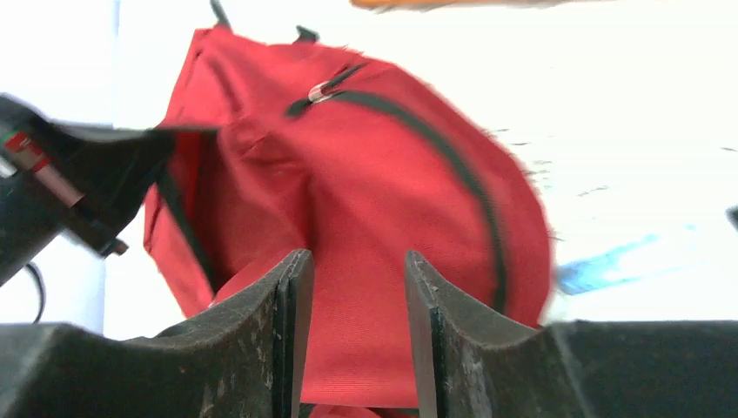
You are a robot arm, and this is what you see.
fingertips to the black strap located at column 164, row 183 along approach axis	12.5 cm
